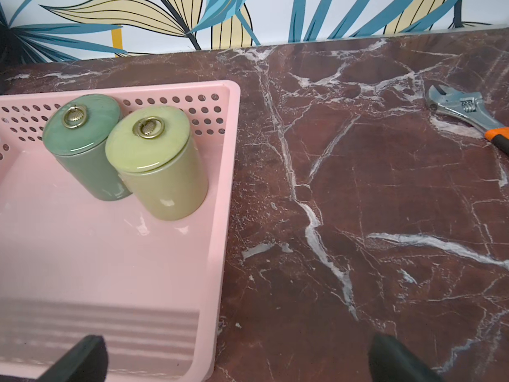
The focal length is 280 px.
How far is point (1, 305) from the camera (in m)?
0.280
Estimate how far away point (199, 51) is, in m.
0.487
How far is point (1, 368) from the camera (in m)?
0.169
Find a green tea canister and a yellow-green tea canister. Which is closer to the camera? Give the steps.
Green tea canister: at (82, 123), depth ≈ 26.7 cm
Yellow-green tea canister: at (150, 145), depth ≈ 23.8 cm
Depths: 23.8 < 26.7
Answer: yellow-green tea canister
